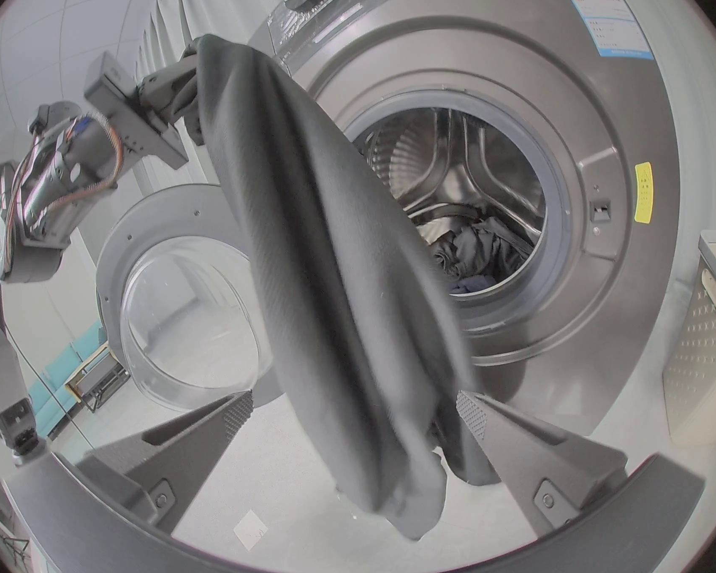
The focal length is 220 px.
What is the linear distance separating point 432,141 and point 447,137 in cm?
3.6

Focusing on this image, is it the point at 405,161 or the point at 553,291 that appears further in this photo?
the point at 405,161

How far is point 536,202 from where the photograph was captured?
1.205 ft

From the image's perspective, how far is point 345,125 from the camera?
0.739ft

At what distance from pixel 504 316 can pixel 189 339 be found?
1.641 feet

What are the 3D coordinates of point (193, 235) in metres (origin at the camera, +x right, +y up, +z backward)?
(-0.255, 0.079, -0.284)

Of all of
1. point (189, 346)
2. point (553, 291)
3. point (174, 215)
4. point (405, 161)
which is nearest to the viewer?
point (553, 291)

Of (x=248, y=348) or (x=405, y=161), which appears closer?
(x=248, y=348)

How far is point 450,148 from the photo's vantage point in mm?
402

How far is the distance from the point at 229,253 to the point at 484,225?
471mm

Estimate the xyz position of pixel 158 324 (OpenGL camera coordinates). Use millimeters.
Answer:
(-350, -69, -297)

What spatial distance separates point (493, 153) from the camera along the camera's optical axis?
366 mm

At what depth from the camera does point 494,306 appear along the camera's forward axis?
0.280 metres

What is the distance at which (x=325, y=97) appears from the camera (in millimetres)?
215

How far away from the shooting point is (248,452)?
1.819ft

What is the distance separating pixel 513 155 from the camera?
35.0cm

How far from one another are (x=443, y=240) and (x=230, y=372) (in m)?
0.510

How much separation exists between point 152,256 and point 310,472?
599 millimetres

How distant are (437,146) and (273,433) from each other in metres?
0.915

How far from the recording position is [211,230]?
11.50 inches

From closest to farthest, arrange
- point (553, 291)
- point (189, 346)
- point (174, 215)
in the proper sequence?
point (553, 291), point (174, 215), point (189, 346)

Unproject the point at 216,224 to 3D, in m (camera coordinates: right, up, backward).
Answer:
(-0.216, 0.095, -0.291)

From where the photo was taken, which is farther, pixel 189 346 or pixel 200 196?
pixel 189 346
